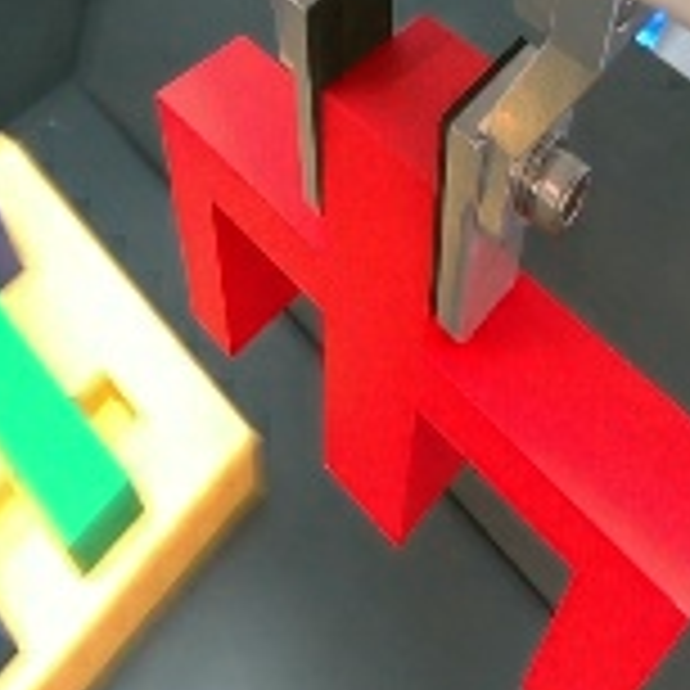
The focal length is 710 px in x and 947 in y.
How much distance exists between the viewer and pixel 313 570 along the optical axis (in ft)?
1.300

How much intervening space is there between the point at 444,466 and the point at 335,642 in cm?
20.7

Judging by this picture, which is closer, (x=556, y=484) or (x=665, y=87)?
(x=556, y=484)

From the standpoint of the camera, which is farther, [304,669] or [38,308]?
[38,308]

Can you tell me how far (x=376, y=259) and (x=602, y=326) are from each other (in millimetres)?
247

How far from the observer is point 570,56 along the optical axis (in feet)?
0.343

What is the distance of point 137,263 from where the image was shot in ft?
1.575

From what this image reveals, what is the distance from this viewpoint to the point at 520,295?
158mm

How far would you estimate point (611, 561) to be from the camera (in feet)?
0.435

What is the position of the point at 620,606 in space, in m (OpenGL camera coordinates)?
(0.055, -0.039, -0.136)

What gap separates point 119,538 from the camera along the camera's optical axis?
1.129ft

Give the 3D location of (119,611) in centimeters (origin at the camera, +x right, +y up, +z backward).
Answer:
(-11.1, -9.9, -34.7)

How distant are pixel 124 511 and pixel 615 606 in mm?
255

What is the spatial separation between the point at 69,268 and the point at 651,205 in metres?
0.317

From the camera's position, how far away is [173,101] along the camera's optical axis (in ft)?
0.622

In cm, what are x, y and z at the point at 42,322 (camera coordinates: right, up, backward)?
(-16.8, 0.9, -39.5)

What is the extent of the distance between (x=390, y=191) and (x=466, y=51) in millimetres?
29

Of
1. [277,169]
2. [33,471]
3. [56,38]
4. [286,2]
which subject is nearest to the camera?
[286,2]

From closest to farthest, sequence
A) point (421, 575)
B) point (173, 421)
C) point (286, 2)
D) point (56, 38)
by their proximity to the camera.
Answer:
point (286, 2) → point (173, 421) → point (421, 575) → point (56, 38)

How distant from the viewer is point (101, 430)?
0.399 m

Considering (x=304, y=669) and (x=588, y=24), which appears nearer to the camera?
(x=588, y=24)

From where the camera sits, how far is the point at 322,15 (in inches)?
5.13

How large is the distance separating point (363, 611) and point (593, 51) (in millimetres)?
322
